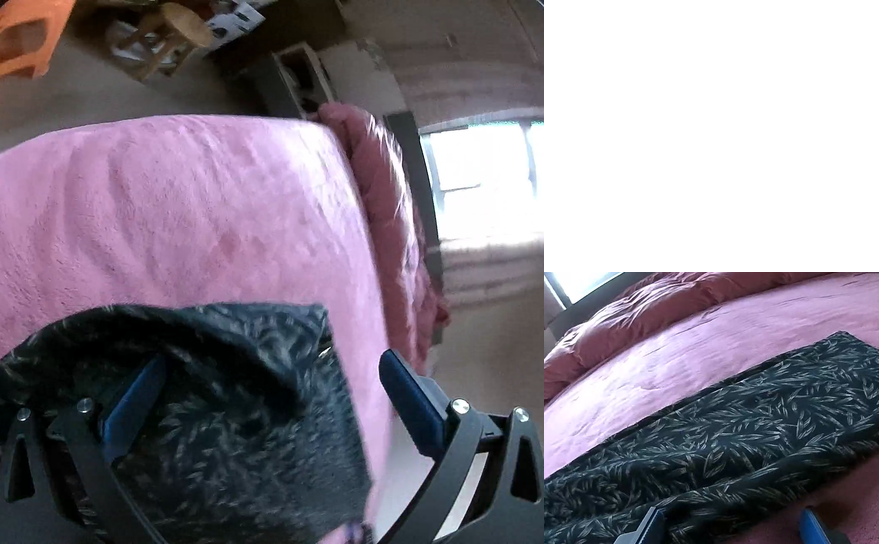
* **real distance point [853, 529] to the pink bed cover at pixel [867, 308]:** 402 millimeters.
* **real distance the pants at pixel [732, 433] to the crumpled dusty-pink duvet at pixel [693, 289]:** 906 millimeters.
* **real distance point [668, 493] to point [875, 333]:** 302 millimeters.
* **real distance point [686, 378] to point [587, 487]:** 204 millimeters.
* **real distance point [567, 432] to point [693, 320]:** 505 millimeters.
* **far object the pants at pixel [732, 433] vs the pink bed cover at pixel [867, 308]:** The pink bed cover.
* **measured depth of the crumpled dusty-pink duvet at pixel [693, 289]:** 906 millimeters.
